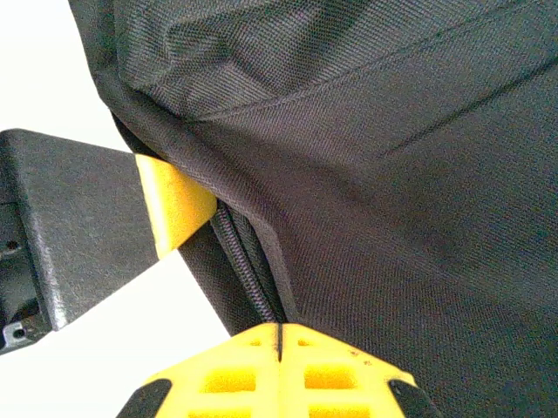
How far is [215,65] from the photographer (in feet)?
0.505

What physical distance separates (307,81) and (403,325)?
0.112 meters

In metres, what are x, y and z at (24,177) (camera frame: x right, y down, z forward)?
(-0.070, -0.010, 0.093)

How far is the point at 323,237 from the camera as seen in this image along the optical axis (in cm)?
15.1

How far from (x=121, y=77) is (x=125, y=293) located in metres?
0.169

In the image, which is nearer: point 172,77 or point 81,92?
point 172,77

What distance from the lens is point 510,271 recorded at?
0.145 metres

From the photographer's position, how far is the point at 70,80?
0.274 meters

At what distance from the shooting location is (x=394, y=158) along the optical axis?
0.152 metres

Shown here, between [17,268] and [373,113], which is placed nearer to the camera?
[17,268]

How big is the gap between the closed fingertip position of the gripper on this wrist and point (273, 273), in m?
0.051

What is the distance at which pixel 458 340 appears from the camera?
141mm

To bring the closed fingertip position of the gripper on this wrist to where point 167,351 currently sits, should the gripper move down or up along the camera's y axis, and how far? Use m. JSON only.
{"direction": "down", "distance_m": 0.067}

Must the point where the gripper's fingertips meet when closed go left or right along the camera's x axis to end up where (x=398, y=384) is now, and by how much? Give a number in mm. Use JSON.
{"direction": "right", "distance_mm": 21}

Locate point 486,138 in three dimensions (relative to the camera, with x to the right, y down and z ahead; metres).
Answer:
(0.088, -0.031, 0.143)

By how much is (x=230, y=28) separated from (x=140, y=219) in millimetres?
93

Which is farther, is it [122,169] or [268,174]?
[268,174]

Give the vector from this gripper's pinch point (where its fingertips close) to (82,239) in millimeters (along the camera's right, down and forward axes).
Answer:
(-59, -27, 8)

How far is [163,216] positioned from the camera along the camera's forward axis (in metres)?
0.114

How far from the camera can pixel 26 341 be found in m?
0.099

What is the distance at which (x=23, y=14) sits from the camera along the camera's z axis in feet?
0.936

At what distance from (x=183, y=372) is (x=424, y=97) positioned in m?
0.139

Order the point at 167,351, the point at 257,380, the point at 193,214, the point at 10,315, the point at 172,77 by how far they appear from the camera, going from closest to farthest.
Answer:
the point at 257,380, the point at 10,315, the point at 193,214, the point at 172,77, the point at 167,351

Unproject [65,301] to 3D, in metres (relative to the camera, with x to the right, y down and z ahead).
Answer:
(-0.062, 0.026, 0.099)

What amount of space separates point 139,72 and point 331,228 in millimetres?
110

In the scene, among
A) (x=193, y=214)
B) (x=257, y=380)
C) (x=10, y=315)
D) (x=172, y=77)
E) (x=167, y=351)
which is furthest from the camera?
(x=167, y=351)
